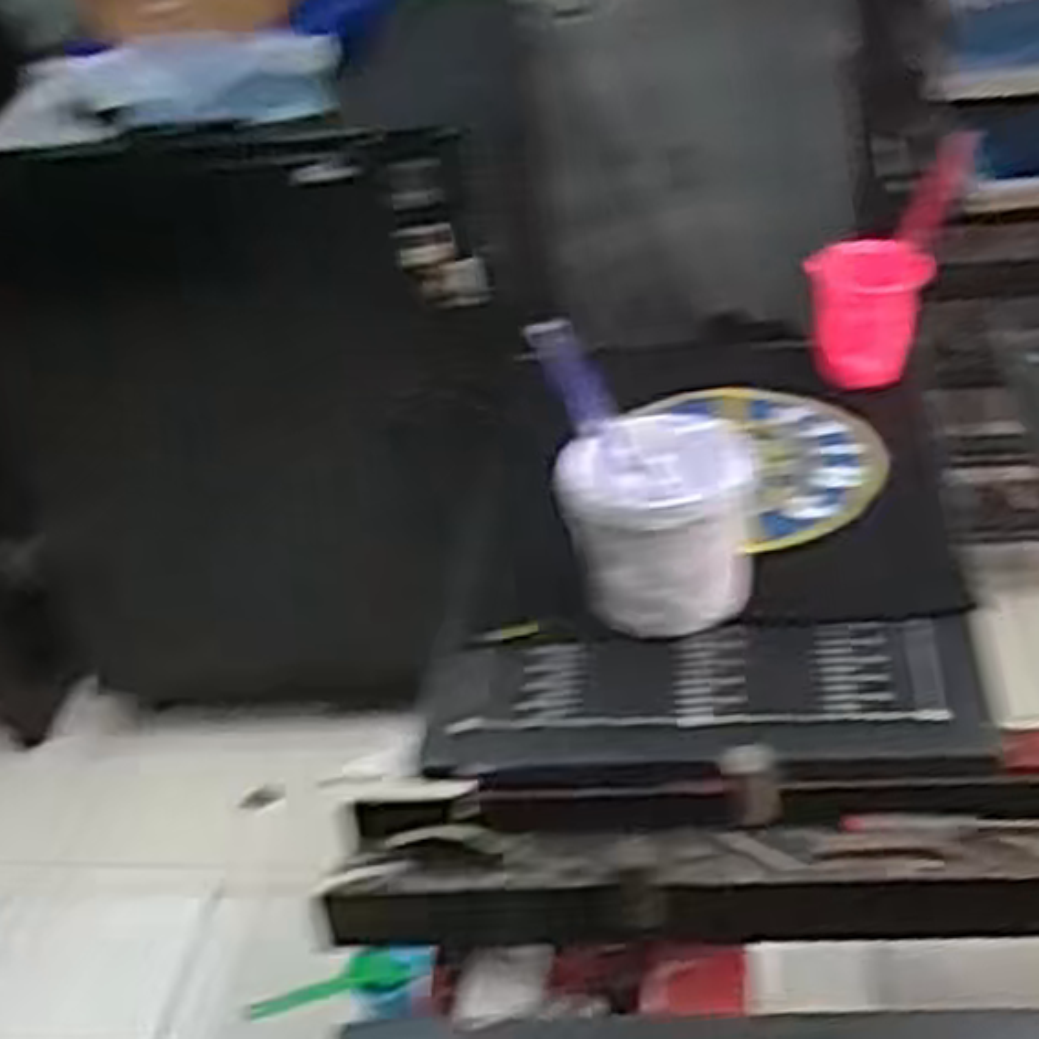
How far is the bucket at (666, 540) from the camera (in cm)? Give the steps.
Edges: (654, 414), (654, 639)
Physical span ≈ 16.6 cm
Span in pixels = 639 − 414 = 225 px
Focal length ≈ 1440 px
Depth = focal length × physical span ÷ span in pixels = 1440 × 16.6 ÷ 225 = 106.2 cm
